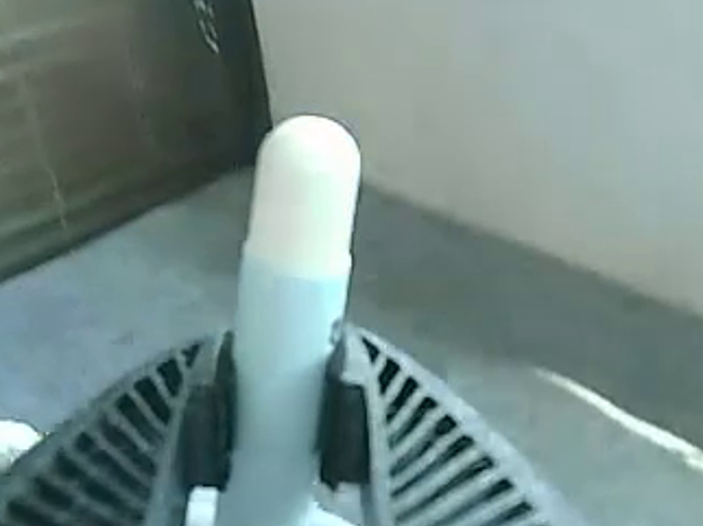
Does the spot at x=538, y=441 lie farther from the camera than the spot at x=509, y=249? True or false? False.
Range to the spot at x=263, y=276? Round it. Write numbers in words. Twelve centimetres.
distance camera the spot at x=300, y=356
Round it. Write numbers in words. Twelve centimetres.
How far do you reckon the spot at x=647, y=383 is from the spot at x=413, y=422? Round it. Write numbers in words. Forty-six centimetres.
